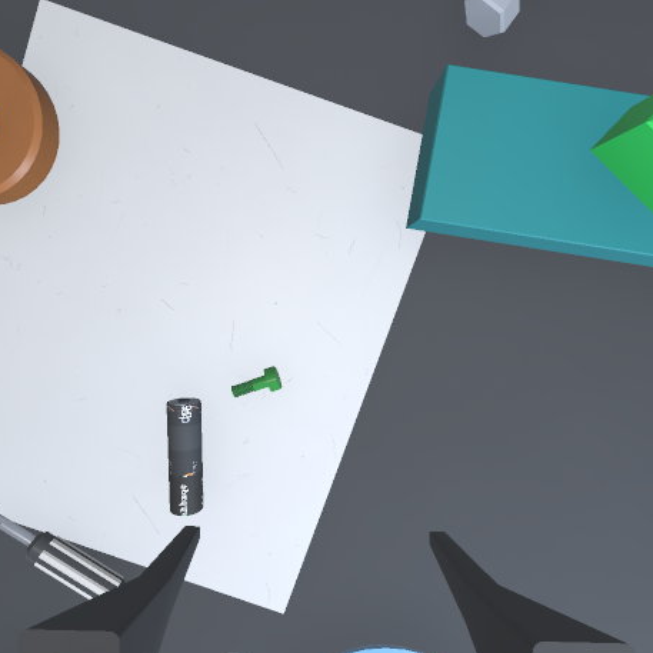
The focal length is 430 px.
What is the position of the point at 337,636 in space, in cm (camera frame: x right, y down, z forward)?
(0.7, 21.4, 29.3)

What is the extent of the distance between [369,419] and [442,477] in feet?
0.206

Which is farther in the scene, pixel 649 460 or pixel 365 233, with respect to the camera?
pixel 649 460

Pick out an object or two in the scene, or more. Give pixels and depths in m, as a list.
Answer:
- box (537, 172): 0.237 m
- screwdriver (62, 559): 0.262 m
- bolt (259, 383): 0.263 m
- battery (185, 456): 0.255 m

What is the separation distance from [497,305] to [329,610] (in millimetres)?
235

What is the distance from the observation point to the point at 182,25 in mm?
257

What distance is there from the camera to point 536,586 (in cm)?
29.6

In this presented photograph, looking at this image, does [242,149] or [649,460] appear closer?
[242,149]

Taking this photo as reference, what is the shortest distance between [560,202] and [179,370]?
0.798ft

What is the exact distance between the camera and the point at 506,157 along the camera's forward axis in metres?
0.236

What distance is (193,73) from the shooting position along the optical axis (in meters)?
0.257

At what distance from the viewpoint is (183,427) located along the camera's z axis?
25.4cm

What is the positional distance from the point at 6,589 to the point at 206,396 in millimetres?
198

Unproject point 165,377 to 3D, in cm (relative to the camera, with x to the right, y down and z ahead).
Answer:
(-10.5, 3.4, 27.1)

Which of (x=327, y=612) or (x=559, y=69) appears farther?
(x=327, y=612)

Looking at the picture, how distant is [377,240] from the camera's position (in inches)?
10.64

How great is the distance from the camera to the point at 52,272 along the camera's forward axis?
26.3 cm

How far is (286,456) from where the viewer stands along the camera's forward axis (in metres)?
0.279
